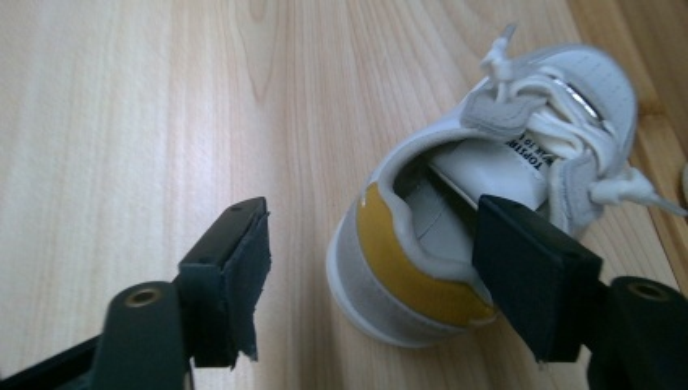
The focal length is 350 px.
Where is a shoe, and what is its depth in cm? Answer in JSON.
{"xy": [529, 145], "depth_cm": 10.7}
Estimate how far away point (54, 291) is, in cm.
13.4
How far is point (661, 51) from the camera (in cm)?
20.3
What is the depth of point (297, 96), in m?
0.172
